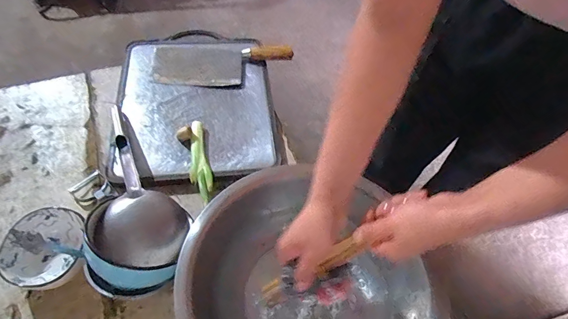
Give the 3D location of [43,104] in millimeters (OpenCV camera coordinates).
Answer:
(-465, -106, 682)

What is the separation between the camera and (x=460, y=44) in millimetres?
523

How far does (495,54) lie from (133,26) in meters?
1.47

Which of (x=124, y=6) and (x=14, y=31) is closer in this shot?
(x=14, y=31)

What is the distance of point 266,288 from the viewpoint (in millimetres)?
472

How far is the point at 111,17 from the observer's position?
1.57m

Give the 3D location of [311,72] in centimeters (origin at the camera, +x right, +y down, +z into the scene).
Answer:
(12.4, -39.7, 159.9)

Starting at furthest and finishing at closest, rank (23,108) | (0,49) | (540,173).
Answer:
(0,49), (23,108), (540,173)

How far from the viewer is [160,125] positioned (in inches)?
26.02

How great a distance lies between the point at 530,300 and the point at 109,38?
1.78 metres

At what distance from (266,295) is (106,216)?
0.23 m

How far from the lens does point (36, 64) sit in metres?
1.49

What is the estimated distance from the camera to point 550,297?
1070mm

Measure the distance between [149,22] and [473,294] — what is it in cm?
158.7

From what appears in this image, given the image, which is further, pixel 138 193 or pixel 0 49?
pixel 0 49

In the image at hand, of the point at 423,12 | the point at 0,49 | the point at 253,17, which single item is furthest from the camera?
the point at 253,17

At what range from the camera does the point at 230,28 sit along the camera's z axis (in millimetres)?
1636

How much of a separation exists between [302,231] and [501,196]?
20.6 centimetres

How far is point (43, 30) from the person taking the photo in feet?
4.72

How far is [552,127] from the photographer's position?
447mm

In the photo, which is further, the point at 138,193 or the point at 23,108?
the point at 23,108

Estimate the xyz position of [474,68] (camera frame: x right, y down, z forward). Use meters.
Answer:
(0.279, -0.133, 0.516)

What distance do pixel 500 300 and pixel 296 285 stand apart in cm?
92.3
